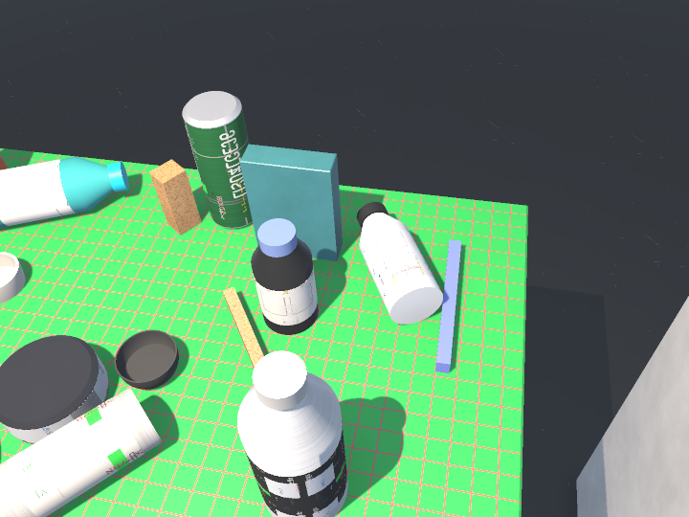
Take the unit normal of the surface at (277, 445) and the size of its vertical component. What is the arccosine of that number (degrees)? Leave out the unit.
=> 60
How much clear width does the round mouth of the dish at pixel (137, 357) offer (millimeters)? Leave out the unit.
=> 49
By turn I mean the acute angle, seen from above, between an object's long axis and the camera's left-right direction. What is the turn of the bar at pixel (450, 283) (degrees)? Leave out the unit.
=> 79
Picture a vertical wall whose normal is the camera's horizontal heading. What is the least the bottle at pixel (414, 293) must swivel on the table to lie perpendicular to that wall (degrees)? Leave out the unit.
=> 15
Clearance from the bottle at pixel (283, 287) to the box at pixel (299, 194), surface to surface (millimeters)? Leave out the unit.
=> 41
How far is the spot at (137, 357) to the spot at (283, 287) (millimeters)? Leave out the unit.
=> 148
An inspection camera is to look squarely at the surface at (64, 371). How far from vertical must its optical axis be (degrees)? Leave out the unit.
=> 0
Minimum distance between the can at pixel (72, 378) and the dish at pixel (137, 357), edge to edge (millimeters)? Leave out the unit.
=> 10
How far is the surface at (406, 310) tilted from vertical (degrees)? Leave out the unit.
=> 0
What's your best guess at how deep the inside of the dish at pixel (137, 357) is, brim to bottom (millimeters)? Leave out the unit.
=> 16
